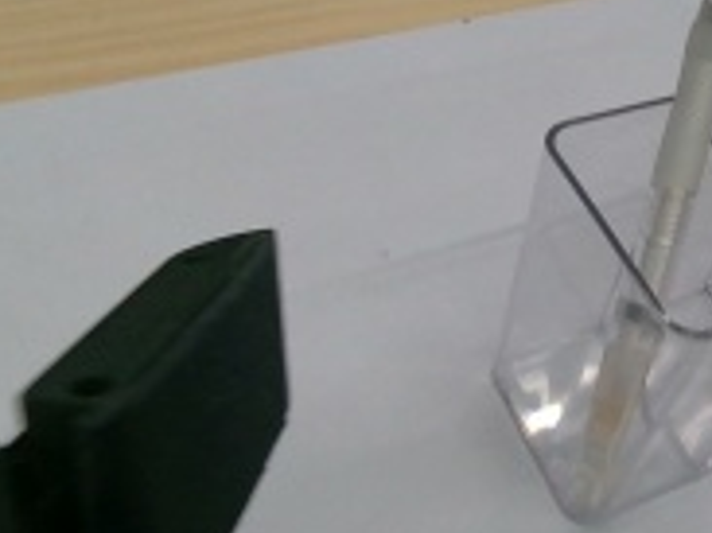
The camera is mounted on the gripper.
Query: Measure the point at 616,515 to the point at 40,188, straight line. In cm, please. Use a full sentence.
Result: The distance separating the point at 616,515 and the point at 40,188 is roughly 22.0 cm.
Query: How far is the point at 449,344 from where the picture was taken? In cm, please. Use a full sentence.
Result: The point at 449,344 appears at a camera distance of 27.2 cm.
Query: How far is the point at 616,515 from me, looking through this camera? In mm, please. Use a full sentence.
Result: The point at 616,515 sits 236 mm from the camera.
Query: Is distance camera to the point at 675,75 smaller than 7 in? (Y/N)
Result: N.
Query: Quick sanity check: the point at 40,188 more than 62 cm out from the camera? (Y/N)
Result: N.
